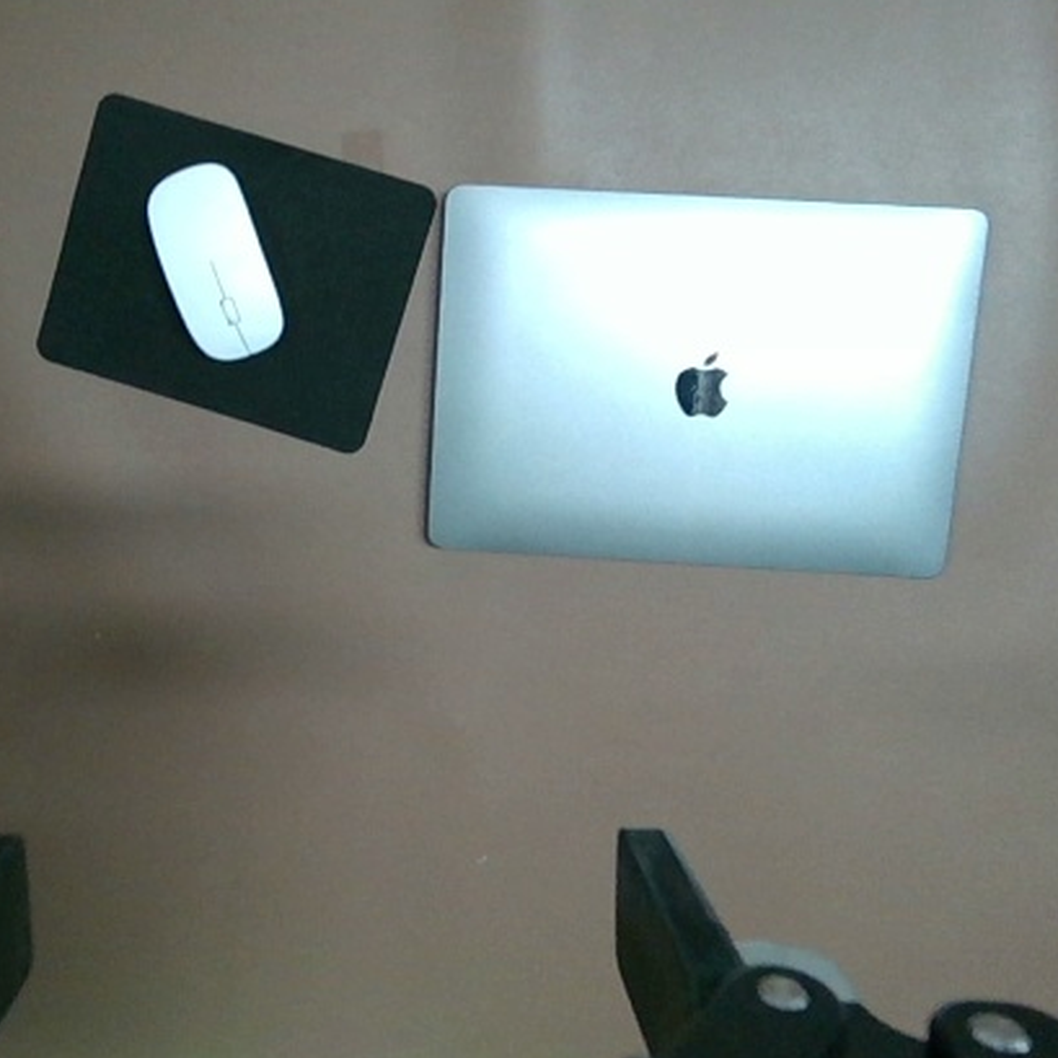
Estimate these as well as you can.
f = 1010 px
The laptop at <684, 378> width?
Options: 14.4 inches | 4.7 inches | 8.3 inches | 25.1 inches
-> 8.3 inches
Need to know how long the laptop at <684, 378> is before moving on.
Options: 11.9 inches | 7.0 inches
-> 11.9 inches
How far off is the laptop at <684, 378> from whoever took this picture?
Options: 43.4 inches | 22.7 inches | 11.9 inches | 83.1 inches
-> 22.7 inches
